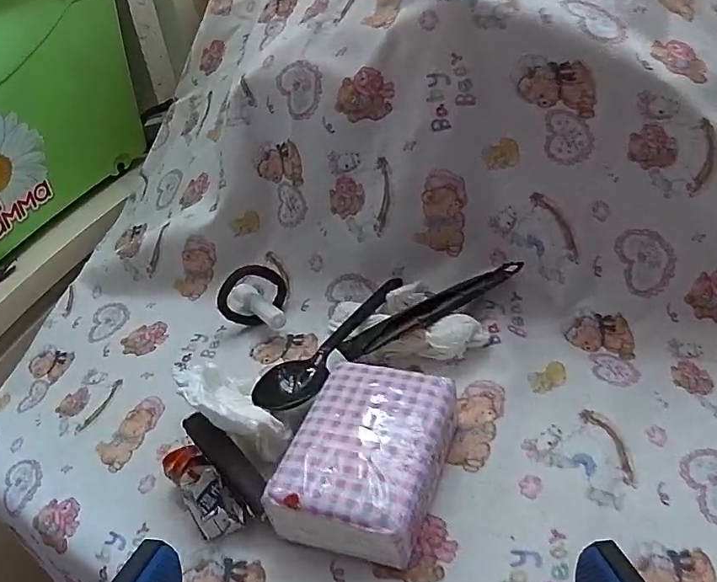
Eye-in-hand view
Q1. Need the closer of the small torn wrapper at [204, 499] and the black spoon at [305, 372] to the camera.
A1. small torn wrapper

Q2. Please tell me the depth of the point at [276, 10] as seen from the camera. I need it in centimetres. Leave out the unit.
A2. 32

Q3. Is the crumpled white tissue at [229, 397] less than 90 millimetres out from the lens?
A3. no

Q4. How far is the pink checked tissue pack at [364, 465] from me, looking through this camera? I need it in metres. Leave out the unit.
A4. 0.17

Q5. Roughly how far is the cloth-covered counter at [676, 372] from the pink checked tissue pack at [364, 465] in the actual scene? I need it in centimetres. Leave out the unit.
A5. 16

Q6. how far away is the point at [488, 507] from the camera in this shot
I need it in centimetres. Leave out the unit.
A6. 17

